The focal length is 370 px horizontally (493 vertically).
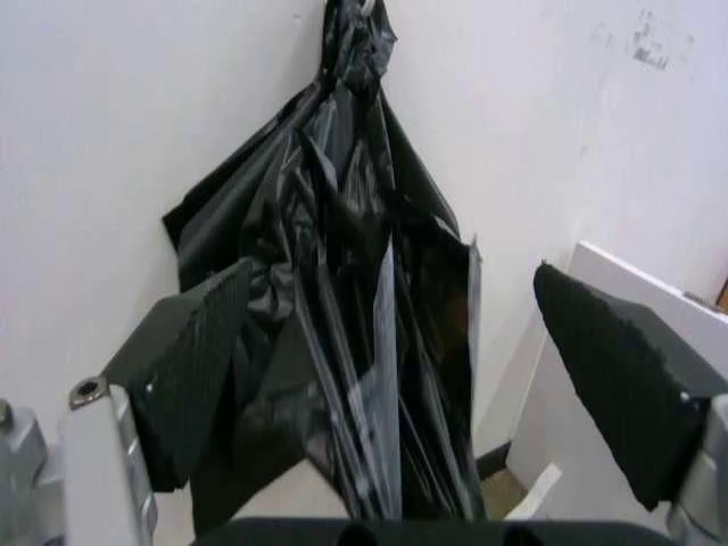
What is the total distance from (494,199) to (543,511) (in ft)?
1.666

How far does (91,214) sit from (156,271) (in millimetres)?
58

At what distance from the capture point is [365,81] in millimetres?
319

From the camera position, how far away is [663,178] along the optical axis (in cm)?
78.5

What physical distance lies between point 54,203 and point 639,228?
3.230 feet

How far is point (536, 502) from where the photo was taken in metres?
0.708

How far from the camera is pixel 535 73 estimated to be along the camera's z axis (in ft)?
1.597

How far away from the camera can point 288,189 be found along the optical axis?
294 mm

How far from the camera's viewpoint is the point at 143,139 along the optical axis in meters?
0.280

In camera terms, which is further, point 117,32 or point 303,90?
point 303,90

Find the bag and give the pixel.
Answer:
(353, 330)

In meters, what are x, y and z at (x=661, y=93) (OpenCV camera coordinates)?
(0.538, -0.252, 0.667)

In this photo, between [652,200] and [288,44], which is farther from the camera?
[652,200]

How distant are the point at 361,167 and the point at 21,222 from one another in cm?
26.0

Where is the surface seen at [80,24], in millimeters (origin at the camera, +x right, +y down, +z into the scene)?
(-191, -127, 241)

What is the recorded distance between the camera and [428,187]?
1.280ft

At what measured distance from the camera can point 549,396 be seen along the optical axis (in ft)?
2.380

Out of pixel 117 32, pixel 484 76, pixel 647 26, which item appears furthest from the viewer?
pixel 647 26
